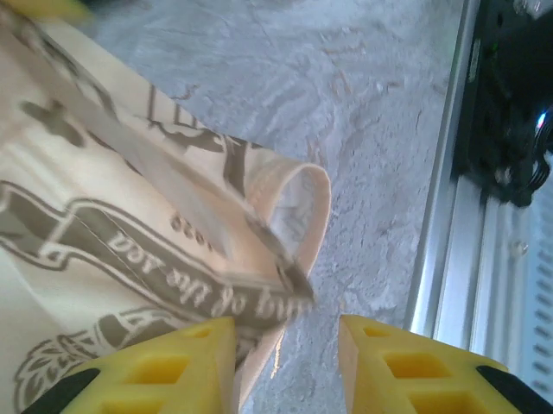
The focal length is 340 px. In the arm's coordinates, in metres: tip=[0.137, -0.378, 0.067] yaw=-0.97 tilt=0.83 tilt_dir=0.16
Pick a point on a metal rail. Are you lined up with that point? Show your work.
Metal rail: pixel (449, 259)
Spot straight below the gripper: (231, 325)
Gap right in the image ≈ 0.134 m
Gap up in the image ≈ 0.034 m
Image right, in the arm's axes = (cos(yaw), sin(yaw)) = (cos(-0.97), sin(-0.97)) = (0.565, -0.825)
Image up, in the arm's axes = (-sin(yaw), cos(yaw)) = (0.825, 0.565)
Move = gap right × image right + gap up × image up = 0.134 × (0.565, -0.825) + 0.034 × (0.825, 0.565) = (0.104, -0.091) m
Target = tip + move = (0.137, -0.378) + (0.104, -0.091) = (0.241, -0.469) m
Length of the move = √(0.104² + (-0.091)²) = 0.138 m
Lined up (within 0.02 m)? 0.138 ≥ 0.02, so no
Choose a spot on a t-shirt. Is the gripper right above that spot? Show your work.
T-shirt: pixel (130, 216)
Spot straight below the gripper: (231, 325)
Gap right in the image ≈ -0.044 m
Gap up in the image ≈ 0.034 m
Image right, in the arm's axes = (cos(yaw), sin(yaw)) = (cos(-0.97), sin(-0.97)) = (0.565, -0.825)
Image up, in the arm's axes = (-sin(yaw), cos(yaw)) = (0.825, 0.565)
Move = gap right × image right + gap up × image up = -0.044 × (0.565, -0.825) + 0.034 × (0.825, 0.565) = (0.003, 0.056) m
Target = tip + move = (0.137, -0.378) + (0.003, 0.056) = (0.140, -0.322) m
Length of the move = √(0.003² + 0.056²) = 0.056 m
Lined up (within 0.02 m)? 0.056 ≥ 0.02, so no
